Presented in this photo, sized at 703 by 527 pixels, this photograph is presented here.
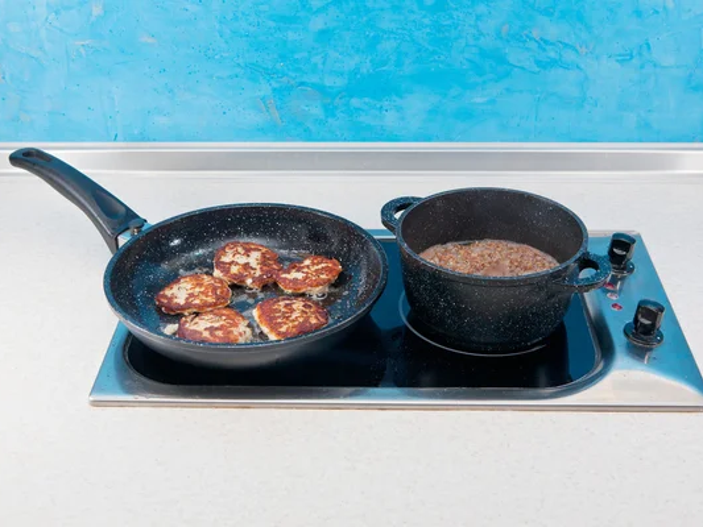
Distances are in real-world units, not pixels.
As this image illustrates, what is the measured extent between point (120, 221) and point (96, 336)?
19 centimetres

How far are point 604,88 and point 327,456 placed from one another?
90 cm

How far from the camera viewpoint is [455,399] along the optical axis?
32.7 inches

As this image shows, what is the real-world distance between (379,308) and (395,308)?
22 mm

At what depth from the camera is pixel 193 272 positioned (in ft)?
3.57

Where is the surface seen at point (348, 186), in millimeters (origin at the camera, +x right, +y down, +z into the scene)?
(-5, -147, 1387)

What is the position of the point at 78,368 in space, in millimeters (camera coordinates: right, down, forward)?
(-340, 131, 915)

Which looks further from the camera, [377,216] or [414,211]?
[377,216]

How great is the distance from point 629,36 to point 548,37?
143 mm

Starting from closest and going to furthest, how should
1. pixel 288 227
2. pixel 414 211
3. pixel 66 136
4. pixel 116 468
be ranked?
pixel 116 468 < pixel 414 211 < pixel 288 227 < pixel 66 136

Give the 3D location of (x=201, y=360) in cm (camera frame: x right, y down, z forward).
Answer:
(-17, 11, 83)

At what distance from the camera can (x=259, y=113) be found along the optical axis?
1.39m

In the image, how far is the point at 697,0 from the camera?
124 cm

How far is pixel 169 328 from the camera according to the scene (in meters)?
0.95

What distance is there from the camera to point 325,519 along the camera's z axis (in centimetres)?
71

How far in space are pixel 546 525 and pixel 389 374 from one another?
26cm

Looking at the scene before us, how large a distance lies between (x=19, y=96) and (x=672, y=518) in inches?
50.5

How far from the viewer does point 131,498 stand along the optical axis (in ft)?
2.41

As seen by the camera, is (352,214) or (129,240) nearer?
(129,240)

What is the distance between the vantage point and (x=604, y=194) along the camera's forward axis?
1344 mm

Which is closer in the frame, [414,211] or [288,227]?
[414,211]

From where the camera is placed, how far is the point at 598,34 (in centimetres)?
128

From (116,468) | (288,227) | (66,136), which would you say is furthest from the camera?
(66,136)
